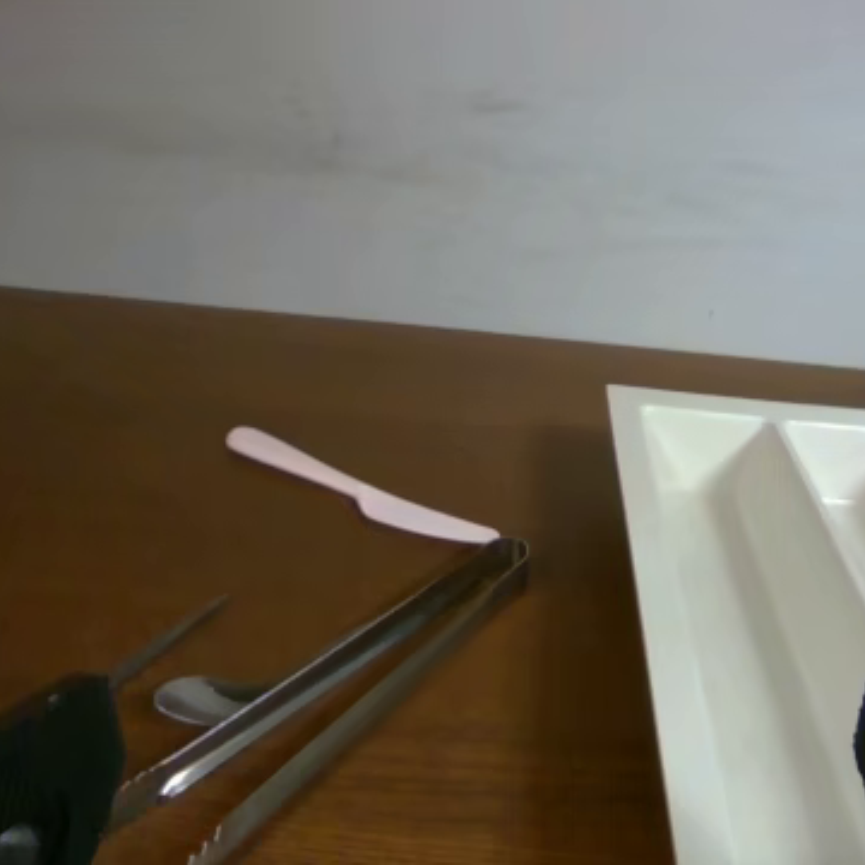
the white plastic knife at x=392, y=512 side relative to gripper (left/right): left
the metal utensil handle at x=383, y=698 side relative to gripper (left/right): left
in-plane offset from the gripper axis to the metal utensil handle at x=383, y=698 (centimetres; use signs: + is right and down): (-4.3, 15.2)
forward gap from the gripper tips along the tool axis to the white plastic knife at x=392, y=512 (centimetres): 27.7
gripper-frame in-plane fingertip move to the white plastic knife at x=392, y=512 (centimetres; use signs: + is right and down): (-5.4, 14.4)
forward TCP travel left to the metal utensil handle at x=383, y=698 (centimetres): 15.5
